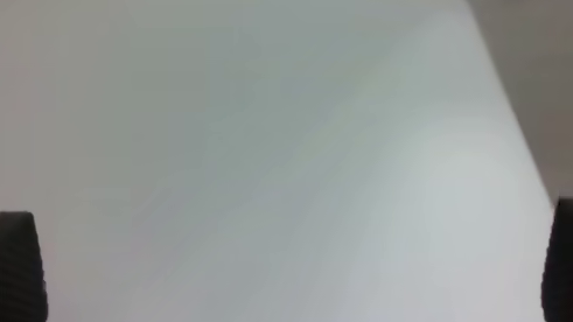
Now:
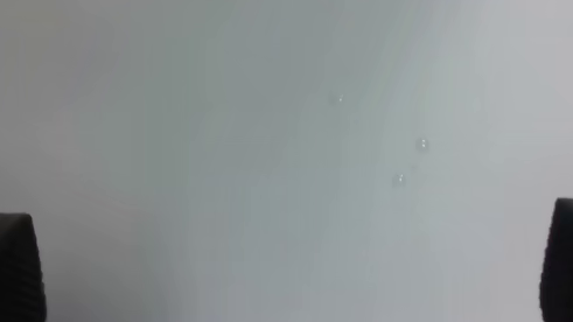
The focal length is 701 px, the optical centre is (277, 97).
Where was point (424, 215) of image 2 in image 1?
out of view
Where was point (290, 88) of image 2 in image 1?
out of view
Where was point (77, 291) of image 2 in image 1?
out of view
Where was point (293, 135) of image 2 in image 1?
out of view
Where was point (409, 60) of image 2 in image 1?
out of view
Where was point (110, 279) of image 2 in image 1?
out of view
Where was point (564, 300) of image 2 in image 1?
on the gripper
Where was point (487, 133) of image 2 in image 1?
out of view
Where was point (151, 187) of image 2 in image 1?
out of view
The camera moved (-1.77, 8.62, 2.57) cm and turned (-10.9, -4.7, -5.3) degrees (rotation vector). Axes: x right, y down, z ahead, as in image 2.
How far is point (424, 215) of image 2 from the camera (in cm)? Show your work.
In image 1: out of view, so can't triangulate
Estimated depth ≈ 32.8 cm
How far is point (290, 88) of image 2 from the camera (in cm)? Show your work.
In image 1: out of view, so can't triangulate
Estimated depth ≈ 35.0 cm
